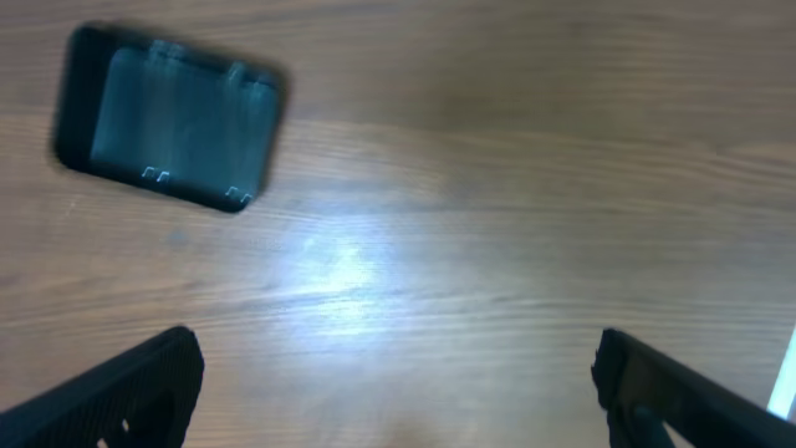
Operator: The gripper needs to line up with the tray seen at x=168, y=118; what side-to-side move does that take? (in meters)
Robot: Left 0.227 m.
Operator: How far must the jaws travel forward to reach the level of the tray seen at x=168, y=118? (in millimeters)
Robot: Roughly 318 mm.
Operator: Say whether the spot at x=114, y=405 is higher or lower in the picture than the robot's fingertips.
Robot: Lower.
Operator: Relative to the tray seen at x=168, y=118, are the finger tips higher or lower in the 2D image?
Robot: Lower.
